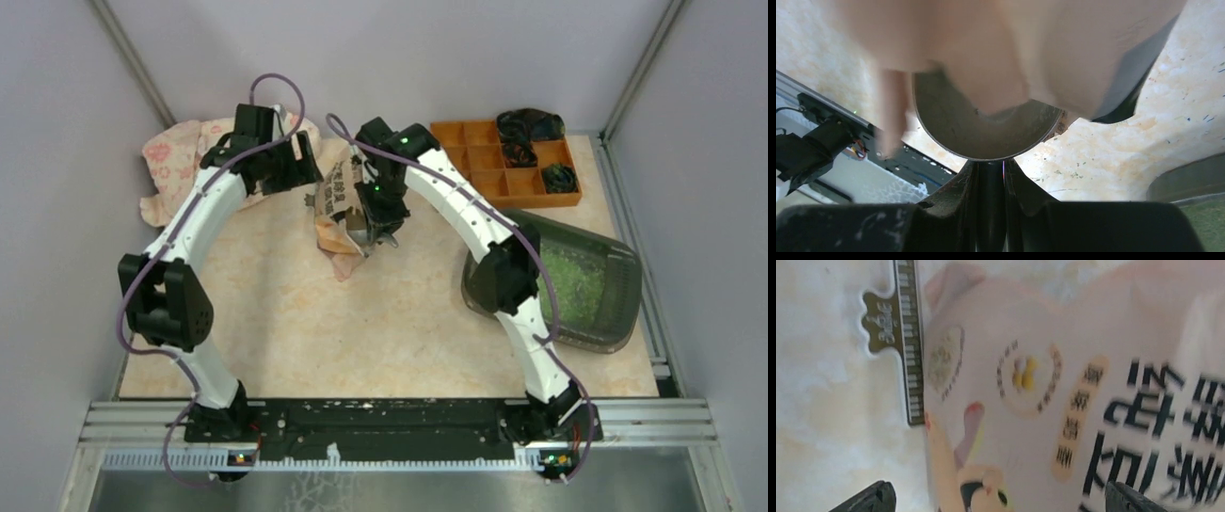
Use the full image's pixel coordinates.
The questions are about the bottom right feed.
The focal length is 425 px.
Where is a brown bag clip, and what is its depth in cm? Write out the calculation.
Position in the image: (904, 313)
Opposite edges: (861, 322), (919, 317)
Size in pixels = √((919 − 861)² + (322 − 317)²) = 58 px
True size ≈ 4.1 cm
Distance from the camera = focal length × true size ÷ size in pixels = 425 × 4.1 ÷ 58 = 30.0 cm
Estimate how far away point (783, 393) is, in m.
0.283
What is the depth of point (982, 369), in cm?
20.9
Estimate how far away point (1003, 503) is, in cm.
19.9
